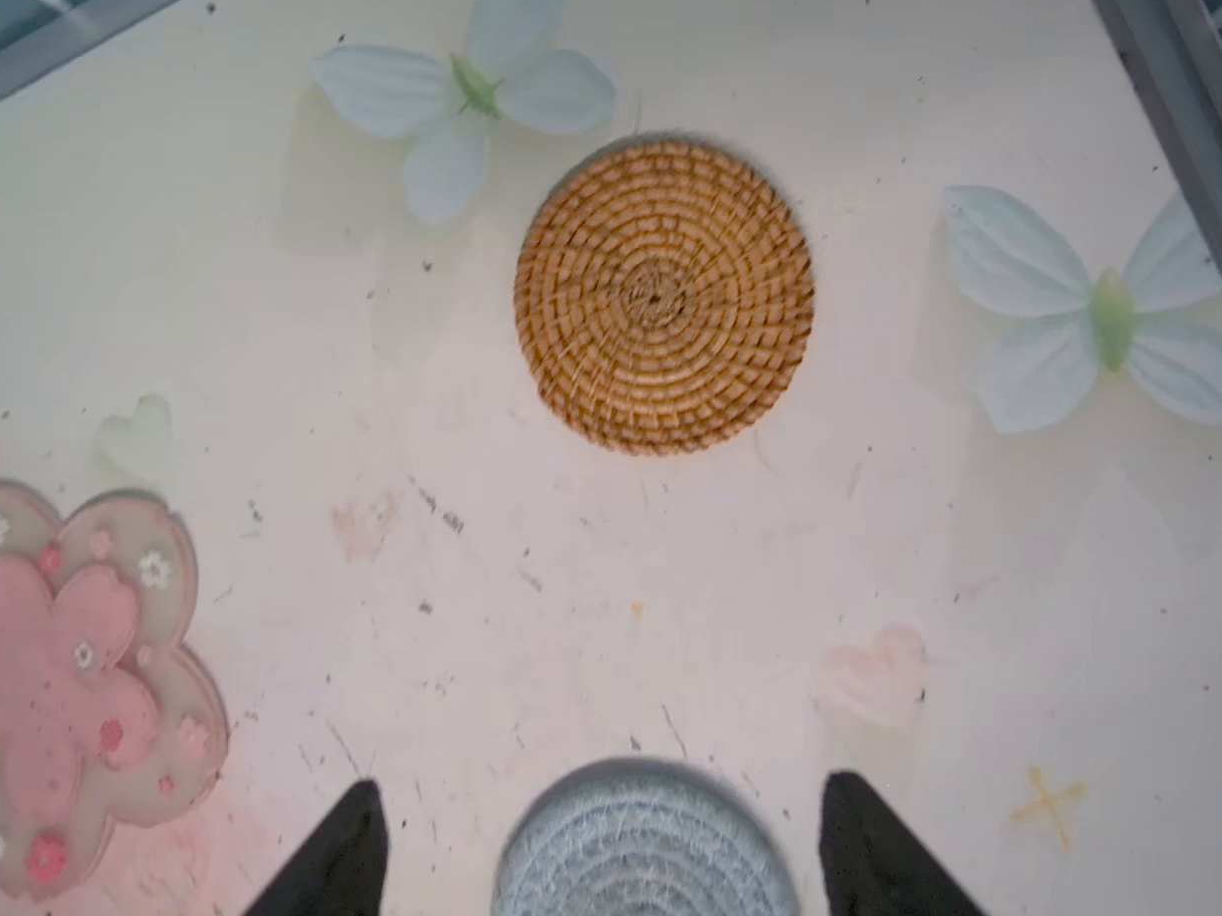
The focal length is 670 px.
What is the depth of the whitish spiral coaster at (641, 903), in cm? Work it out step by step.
True size ≈ 10.5 cm
Edge pixels: (499, 880), (789, 880)
Size in pixels = 789 − 499 = 290 px
Depth = focal length × true size ÷ size in pixels = 670 × 10.5 ÷ 290 = 24.3 cm
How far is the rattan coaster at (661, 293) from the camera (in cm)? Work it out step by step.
True size ≈ 11.1 cm
Edge pixels: (515, 297), (813, 297)
Size in pixels = 813 − 515 = 298 px
Depth = focal length × true size ÷ size in pixels = 670 × 11.1 ÷ 298 = 25.0 cm
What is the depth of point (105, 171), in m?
0.291
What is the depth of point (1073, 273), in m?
0.236
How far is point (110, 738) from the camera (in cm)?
27.6
